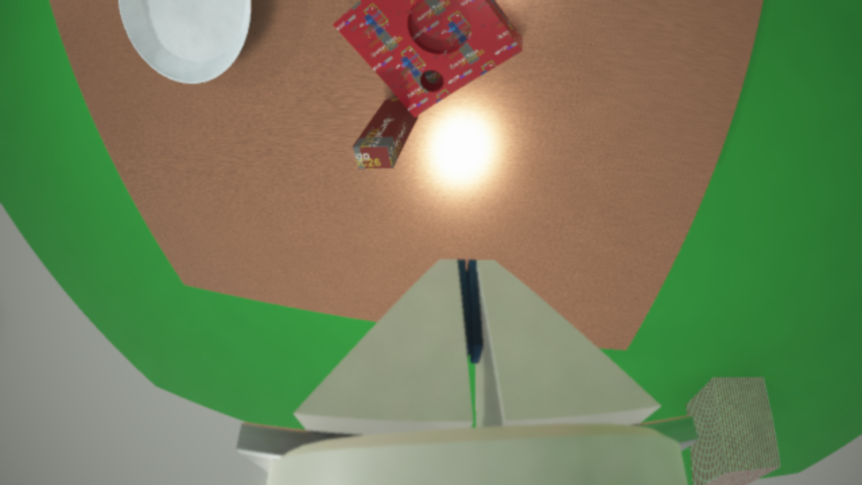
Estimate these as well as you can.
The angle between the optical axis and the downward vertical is 46 deg.
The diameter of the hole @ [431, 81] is 0.022 m.
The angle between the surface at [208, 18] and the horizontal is 0 deg.
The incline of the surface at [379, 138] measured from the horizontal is 90 deg.
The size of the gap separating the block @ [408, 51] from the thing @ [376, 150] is 0.006 m.
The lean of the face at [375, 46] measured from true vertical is 90 deg.
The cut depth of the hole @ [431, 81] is 0.019 m.
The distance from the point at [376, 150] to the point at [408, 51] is 0.092 m.
